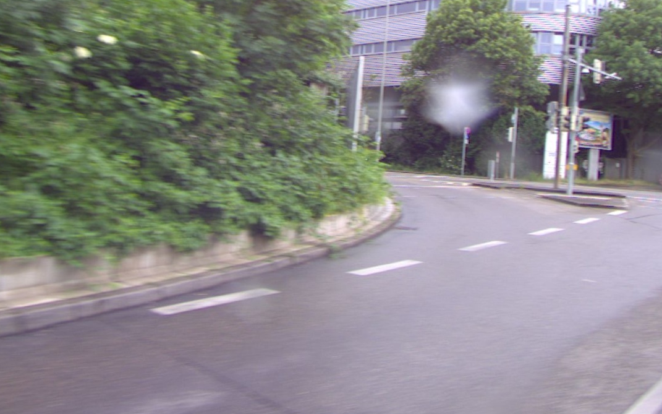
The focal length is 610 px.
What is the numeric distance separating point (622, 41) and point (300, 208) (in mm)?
45206

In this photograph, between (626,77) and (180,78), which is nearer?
(180,78)

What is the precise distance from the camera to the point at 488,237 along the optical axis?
11.0 m

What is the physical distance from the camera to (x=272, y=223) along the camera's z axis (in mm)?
8497

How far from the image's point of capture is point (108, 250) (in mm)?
5985

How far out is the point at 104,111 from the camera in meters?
7.64

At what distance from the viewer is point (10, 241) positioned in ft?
17.2

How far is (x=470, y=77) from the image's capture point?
48645mm

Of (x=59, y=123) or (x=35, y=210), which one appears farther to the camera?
(x=59, y=123)

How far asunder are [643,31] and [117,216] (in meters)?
51.2

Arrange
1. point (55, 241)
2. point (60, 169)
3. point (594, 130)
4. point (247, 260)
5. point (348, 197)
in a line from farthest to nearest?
point (594, 130) → point (348, 197) → point (247, 260) → point (60, 169) → point (55, 241)

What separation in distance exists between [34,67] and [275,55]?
5.82 metres

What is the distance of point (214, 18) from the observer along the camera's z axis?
10.3m

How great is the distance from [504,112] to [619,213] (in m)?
33.2

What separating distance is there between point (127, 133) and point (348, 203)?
543 centimetres

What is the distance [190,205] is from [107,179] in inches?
52.8

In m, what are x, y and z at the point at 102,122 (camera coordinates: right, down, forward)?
(-2.81, -0.99, 7.16)

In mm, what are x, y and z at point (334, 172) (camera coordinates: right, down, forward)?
(32, -636, 11849)

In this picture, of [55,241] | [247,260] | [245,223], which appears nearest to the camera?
[55,241]

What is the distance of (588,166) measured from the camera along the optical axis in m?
51.3

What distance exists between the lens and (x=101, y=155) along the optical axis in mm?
7143

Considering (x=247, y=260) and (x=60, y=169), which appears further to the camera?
(x=247, y=260)

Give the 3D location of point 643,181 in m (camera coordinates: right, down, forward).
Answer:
(24.00, -2.03, 50.22)
